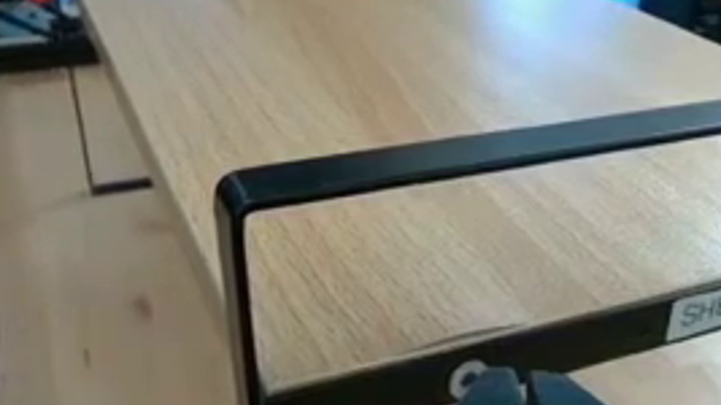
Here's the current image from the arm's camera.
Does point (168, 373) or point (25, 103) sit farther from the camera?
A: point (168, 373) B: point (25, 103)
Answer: B: point (25, 103)
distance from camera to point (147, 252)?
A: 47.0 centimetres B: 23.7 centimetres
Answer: A: 47.0 centimetres
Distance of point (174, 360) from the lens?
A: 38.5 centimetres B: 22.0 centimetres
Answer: A: 38.5 centimetres
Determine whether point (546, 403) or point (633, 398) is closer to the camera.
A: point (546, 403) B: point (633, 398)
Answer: A: point (546, 403)
